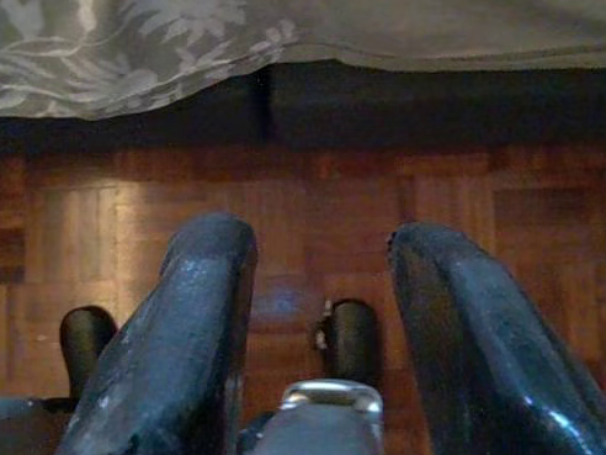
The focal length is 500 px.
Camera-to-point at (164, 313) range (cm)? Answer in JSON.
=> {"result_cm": 6.2}
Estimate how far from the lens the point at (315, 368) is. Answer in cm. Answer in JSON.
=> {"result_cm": 67.3}
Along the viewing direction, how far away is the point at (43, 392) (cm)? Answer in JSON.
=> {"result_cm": 67.0}
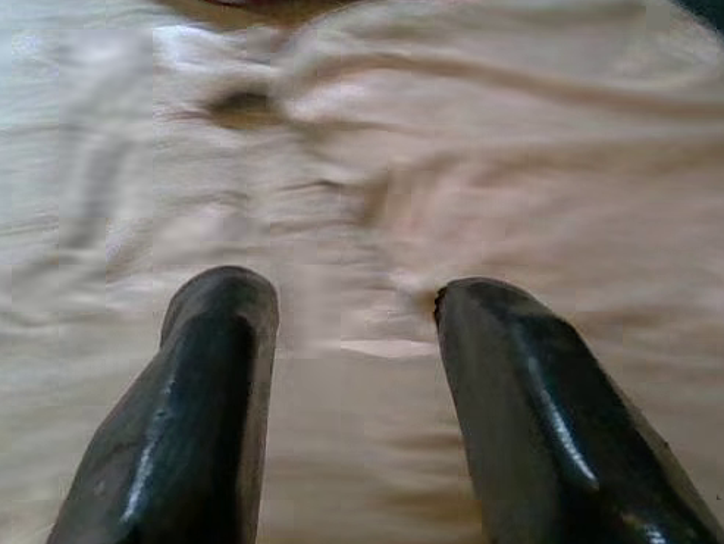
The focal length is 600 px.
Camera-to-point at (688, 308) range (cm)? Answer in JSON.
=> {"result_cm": 34.2}
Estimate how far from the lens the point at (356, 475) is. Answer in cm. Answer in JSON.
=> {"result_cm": 37.7}
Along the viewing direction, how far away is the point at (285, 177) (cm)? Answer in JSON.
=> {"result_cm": 57.1}
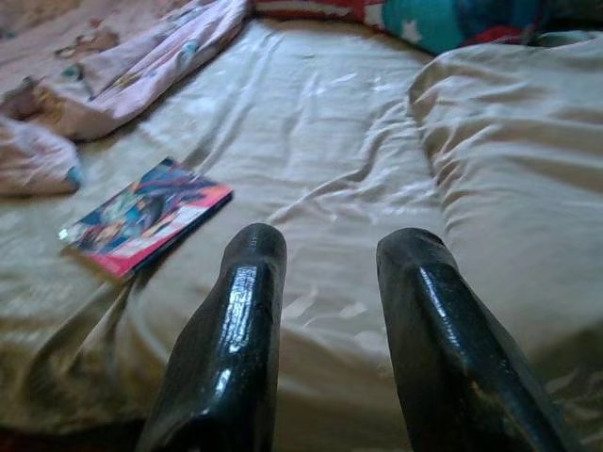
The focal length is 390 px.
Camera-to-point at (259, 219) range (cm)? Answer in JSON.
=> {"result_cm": 54.4}
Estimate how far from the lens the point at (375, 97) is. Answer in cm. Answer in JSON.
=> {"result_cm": 77.7}
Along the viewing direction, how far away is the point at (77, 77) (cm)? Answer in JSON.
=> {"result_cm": 80.7}
